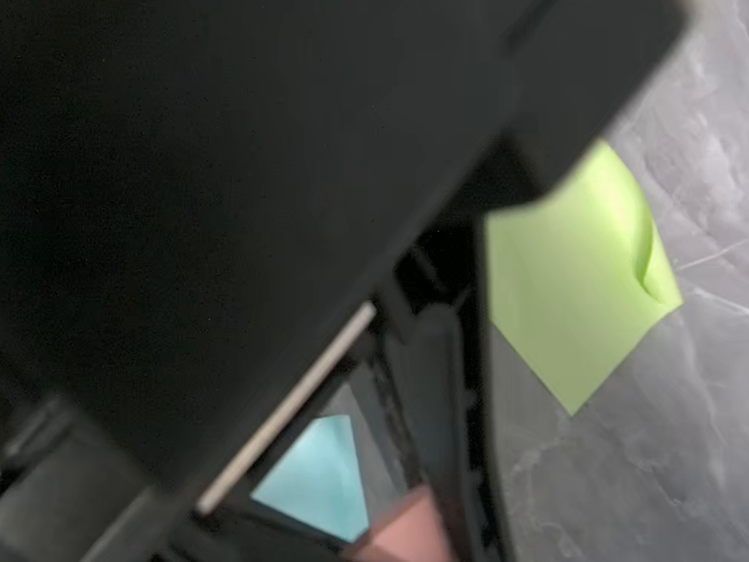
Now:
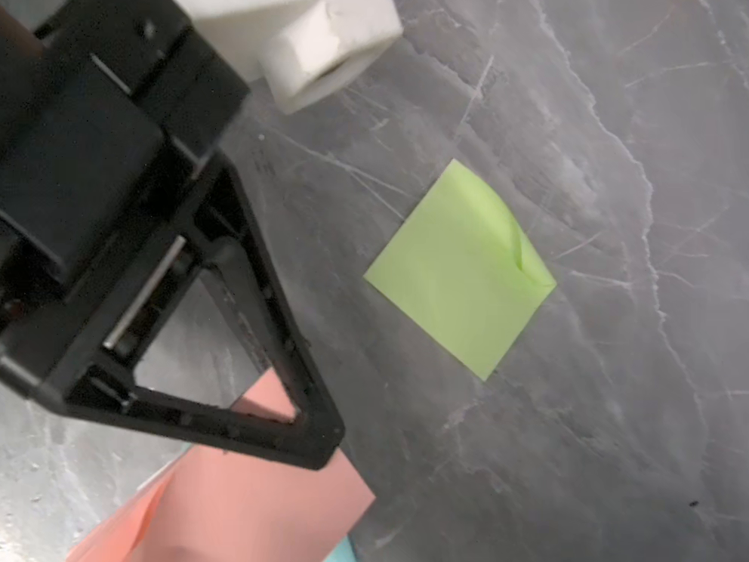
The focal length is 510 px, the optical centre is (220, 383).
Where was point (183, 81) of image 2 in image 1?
moved
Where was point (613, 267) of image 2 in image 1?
[746, 291]
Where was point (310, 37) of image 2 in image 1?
out of view
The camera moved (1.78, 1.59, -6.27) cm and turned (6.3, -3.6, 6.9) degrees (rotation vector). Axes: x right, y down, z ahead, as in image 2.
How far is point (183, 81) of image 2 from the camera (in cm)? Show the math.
In image 1: it moved, so can't triangulate
Depth ≈ 8.5 cm
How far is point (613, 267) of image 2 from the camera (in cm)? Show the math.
In image 1: (746, 291)
Lens distortion: small, but non-square pixels can throw off triangulation
Depth ≈ 24.8 cm
